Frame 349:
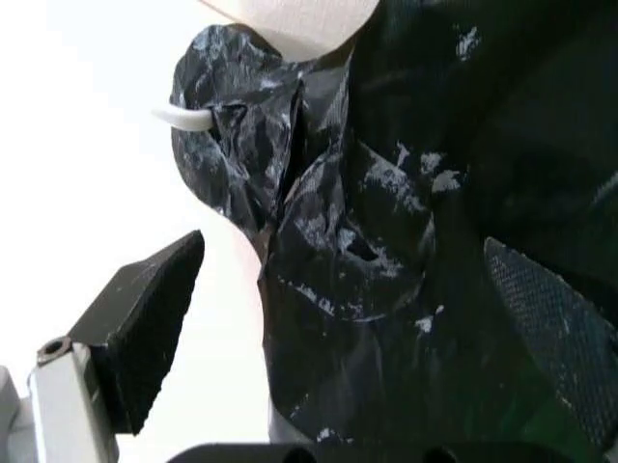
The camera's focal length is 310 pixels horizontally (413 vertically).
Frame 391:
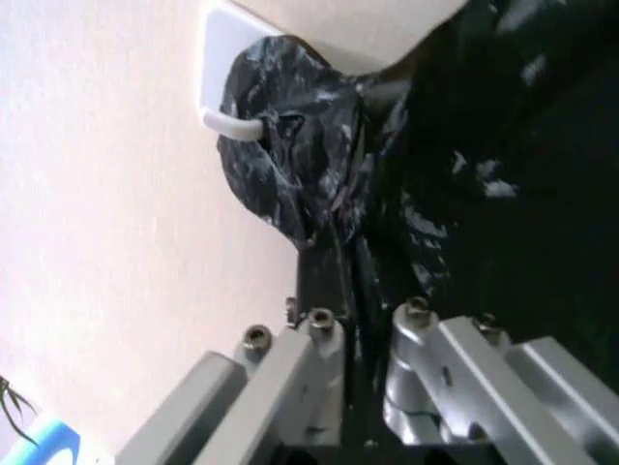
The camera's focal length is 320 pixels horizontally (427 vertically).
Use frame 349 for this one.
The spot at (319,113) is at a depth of 0.113 m.
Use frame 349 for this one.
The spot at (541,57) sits 0.092 m from the camera.
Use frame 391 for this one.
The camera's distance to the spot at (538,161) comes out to 0.110 m.
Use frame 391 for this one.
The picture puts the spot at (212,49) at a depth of 0.165 m.
